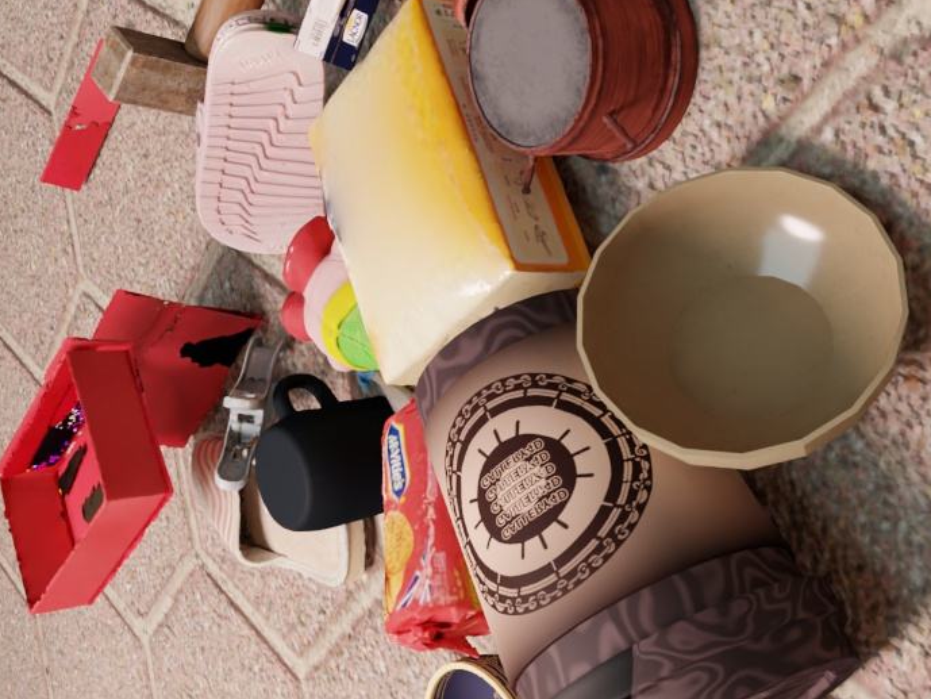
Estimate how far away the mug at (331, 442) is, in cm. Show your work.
Edge pixels: (311, 374), (311, 531)
Real size ≈ 11.4 cm
Apparent size = 531 - 374 = 157 px
Focal length ≈ 1240 px
Distance = focal length * real size / apparent size = 1240 * 11.4 / 157 = 90.0 cm
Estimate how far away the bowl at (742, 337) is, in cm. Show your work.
Edge pixels: (577, 314), (909, 314)
Real size ≈ 15.8 cm
Apparent size = 909 - 577 = 332 px
Distance = focal length * real size / apparent size = 1240 * 15.8 / 332 = 59.0 cm
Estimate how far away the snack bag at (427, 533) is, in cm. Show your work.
Edge pixels: (395, 412), (474, 656)
Real size ≈ 16.3 cm
Apparent size = sqrt((474 - 395)^2 + (656 - 412)^2) = 256 px
Distance = focal length * real size / apparent size = 1240 * 16.3 / 256 = 79.0 cm
